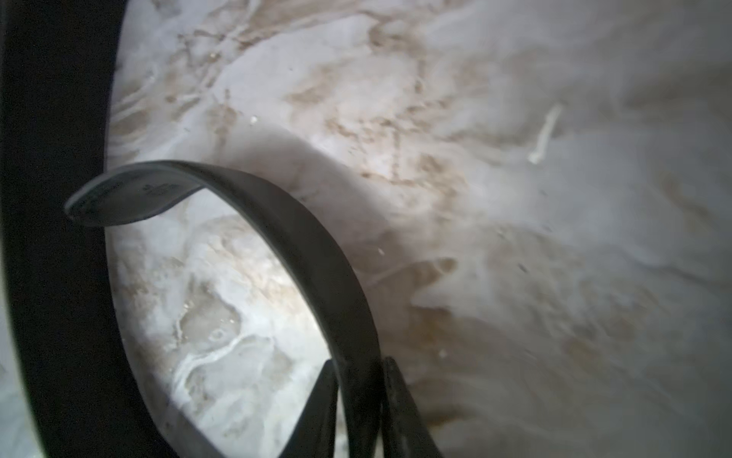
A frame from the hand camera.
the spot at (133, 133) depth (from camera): 131mm
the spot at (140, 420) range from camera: 130mm
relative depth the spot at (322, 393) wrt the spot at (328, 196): -28mm
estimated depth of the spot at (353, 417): 74mm
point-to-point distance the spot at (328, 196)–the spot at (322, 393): 63mm
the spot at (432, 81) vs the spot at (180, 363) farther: the spot at (180, 363)
